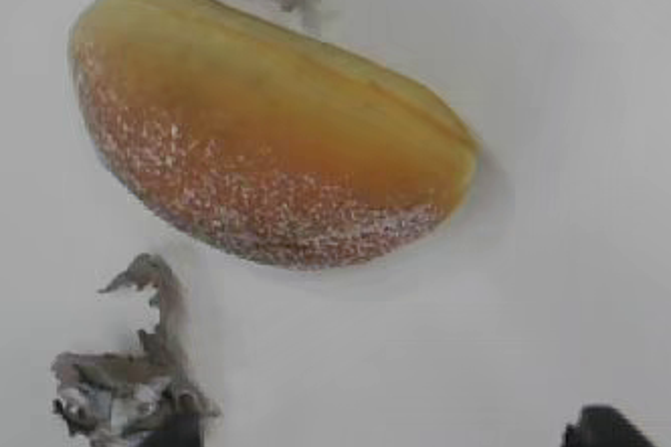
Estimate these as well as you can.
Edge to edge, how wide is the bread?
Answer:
Roughly 5.8 cm.
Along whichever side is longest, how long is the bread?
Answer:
Roughly 10.7 cm.
